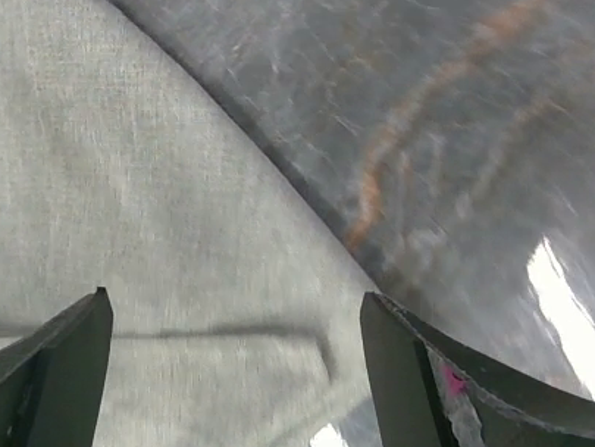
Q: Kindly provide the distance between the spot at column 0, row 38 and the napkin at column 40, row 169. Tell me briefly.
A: The distance is about 2.7 in.
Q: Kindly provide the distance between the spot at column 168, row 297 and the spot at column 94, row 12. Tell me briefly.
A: The distance is about 5.0 in.
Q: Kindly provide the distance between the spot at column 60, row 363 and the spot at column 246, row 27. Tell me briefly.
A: The distance is about 6.8 in.
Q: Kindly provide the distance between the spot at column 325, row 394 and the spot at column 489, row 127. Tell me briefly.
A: The distance is about 4.6 in.
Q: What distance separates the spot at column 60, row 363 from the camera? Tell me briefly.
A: The depth is 4.1 in.
